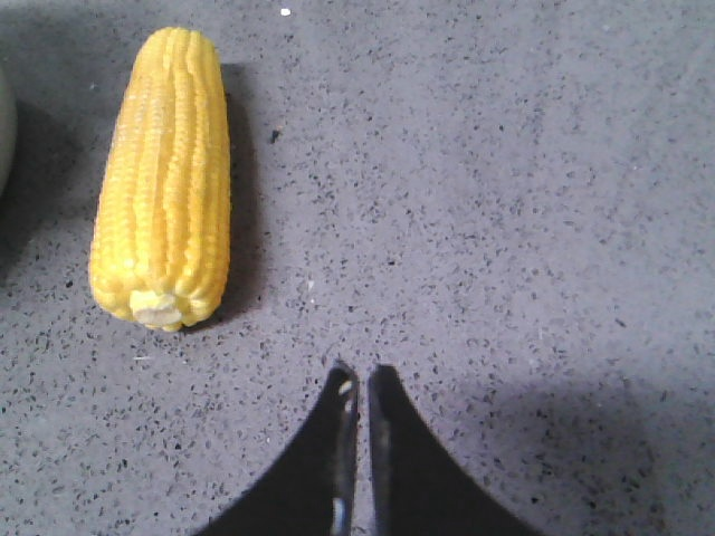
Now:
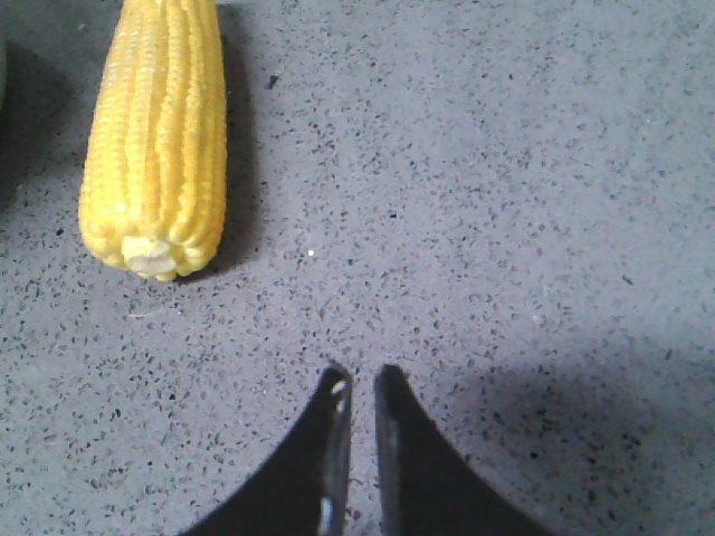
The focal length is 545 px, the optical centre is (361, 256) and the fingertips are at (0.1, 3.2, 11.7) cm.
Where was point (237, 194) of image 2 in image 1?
[240, 245]
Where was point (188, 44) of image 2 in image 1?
[194, 105]
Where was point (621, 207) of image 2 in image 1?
[612, 251]
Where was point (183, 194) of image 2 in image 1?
[188, 249]
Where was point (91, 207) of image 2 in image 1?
[100, 263]
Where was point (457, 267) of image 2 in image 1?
[454, 312]
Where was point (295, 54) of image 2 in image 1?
[296, 109]
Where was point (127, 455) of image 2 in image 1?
[134, 505]
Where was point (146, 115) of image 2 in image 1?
[154, 175]
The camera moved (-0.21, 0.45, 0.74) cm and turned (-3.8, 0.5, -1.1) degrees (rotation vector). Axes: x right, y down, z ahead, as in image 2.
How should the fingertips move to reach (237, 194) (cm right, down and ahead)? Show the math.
Match in image 1: (240, 245)
Lens distortion: small
With the camera's turn undone = (240, 245) rotated by (3.8, -0.5, 1.1) degrees = (235, 206)
Parallax in y = 206 - 194 = 12 px
Pixels from centre = 206 - 256 = -50 px
Depth = (focal length * move down - pixels from centre * move ahead) / parallax = (545 * 0.45 - (-50) * 0.74) / 12 = (245.25 - (-37)) / 12 = 282.25 / 12 = 23.5 cm
Right of the camera = (x - centre x) * depth / focal length = (237 - 361) * 23.5 / 545 = -5.3 cm
Down from the camera = (y - centre y) * depth / focal length = (194 - 256) * 23.5 / 545 = -2.7 cm
Offset = (right, down, depth) - fingertips = (-5.3, -2.7, 23.5) - (0.1, 3.2, 11.7) = (-5.4, -5.9, 11.8) cm
Would closing now pinch that exact spot? no
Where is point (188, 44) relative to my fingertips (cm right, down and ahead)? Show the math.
Match in image 1: (194, 105)
Lens distortion: small
With the camera's turn undone = (194, 105) rotated by (3.8, -0.5, 1.1) degrees = (189, 61)
Parallax in y = 61 - 44 = 17 px
Pixels from centre = 61 - 256 = -195 px
Depth = (focal length * move down - pixels from centre * move ahead) / parallax = (545 * 0.45 - (-195) * 0.74) / 17 = (245.25 - (-144.3)) / 17 = 389.55 / 17 = 22.9 cm
Right of the camera = (x - centre x) * depth / focal length = (188 - 361) * 22.9 / 545 = -7.3 cm
Down from the camera = (y - centre y) * depth / focal length = (44 - 256) * 22.9 / 545 = -8.9 cm
Offset = (right, down, depth) - fingertips = (-7.3, -8.9, 22.9) - (0.1, 3.2, 11.7) = (-7.4, -12.1, 11.2) cm
Would closing now pinch that exact spot? no
